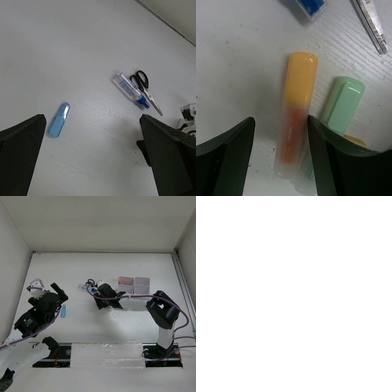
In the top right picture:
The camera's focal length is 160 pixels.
What's the range from the camera to the green highlighter at (341, 106) (inches)?
5.6 inches
what depth is point (365, 122) at
[inches]
6.0 inches
Give me the direct distance from the orange highlighter at (296, 118) to the green highlighter at (341, 106). [inches]
1.6 inches
Of point (338, 146) and point (322, 73), which is a longer way from the camera?
point (322, 73)
Need depth of the orange highlighter at (296, 118) from the camera. [inches]
5.5 inches
what depth is point (280, 116) at
[inches]
6.1 inches
